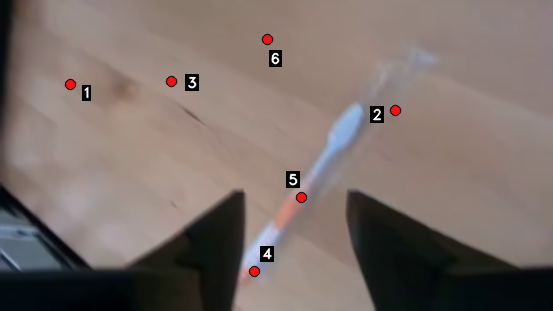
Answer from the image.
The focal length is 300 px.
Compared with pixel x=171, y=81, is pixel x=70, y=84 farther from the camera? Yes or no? yes
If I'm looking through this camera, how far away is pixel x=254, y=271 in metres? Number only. 0.253
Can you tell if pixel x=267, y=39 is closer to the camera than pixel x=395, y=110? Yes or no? no
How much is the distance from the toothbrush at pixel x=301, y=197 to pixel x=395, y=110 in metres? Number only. 0.090
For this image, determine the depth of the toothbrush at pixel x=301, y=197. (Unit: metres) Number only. 0.226
